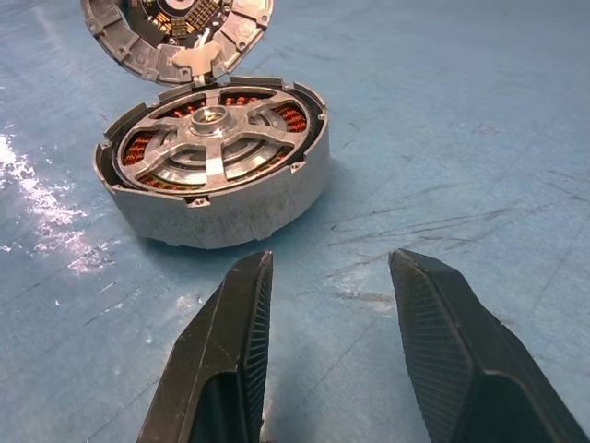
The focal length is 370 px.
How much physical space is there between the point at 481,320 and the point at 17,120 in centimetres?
30.0

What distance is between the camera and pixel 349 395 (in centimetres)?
10.6

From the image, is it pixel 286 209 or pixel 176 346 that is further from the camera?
pixel 286 209

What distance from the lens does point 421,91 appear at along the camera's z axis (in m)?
0.23

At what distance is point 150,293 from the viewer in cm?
13.7

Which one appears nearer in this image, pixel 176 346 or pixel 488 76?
pixel 176 346

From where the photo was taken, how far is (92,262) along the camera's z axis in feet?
0.49

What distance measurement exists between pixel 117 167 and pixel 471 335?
0.13m

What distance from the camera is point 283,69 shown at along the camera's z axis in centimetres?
26.9

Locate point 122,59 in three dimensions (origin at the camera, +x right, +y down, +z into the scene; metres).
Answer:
(-0.081, -0.079, 0.176)

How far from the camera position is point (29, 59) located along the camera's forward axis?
0.33 m

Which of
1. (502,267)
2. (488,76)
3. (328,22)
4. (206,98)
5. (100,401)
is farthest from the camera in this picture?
(328,22)

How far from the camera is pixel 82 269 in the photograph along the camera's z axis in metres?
0.15

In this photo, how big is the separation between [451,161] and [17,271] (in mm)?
201

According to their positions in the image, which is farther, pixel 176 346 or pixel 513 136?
pixel 513 136

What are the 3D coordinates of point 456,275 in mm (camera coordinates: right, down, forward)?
(36, 12, 78)

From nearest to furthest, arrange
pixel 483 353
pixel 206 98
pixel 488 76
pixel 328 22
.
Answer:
pixel 483 353 → pixel 206 98 → pixel 488 76 → pixel 328 22

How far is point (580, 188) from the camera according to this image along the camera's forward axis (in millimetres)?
158

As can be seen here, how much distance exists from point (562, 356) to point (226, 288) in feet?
0.35

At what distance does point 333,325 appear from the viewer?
121 mm

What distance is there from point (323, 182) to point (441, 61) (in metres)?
0.18

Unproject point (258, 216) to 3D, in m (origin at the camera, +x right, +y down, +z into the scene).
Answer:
(-0.010, -0.002, 0.127)

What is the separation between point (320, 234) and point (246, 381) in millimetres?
94
